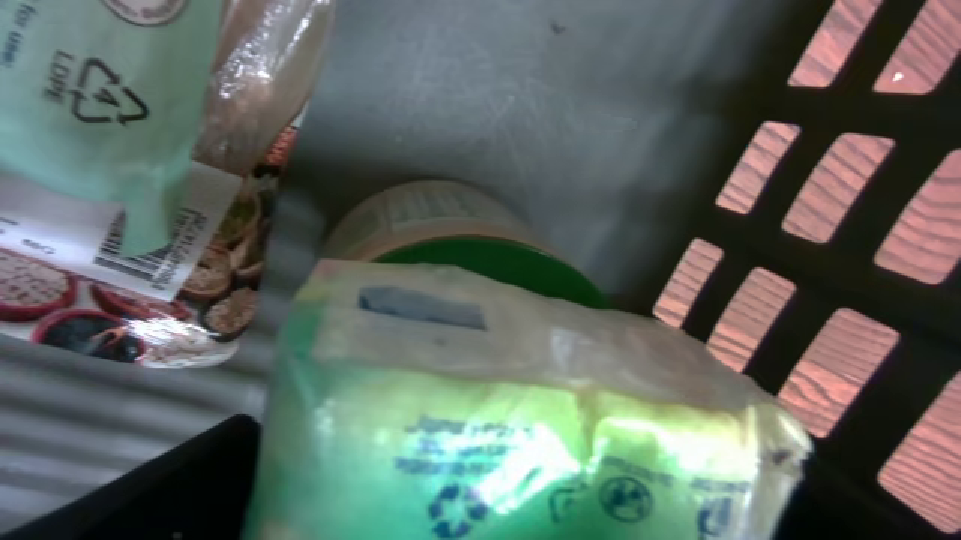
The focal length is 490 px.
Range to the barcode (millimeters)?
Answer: 106mm
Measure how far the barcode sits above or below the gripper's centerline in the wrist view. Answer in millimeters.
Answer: Up 26mm
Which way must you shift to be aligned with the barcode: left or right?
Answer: Left
